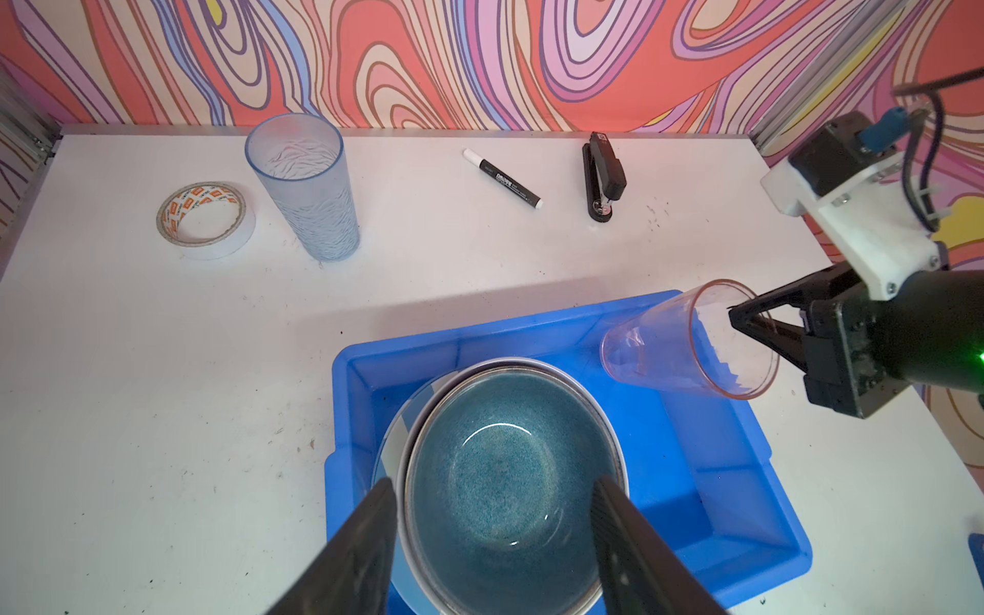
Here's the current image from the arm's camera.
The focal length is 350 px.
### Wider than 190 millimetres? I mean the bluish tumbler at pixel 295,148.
no

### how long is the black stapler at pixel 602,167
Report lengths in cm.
roughly 13.5 centimetres

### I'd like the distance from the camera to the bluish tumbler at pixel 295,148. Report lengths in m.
roughly 0.354 metres

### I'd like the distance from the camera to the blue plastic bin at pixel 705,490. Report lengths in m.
roughly 0.370 metres

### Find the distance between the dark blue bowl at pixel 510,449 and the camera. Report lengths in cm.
roughly 27.8 centimetres

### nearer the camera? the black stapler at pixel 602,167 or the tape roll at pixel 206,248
the tape roll

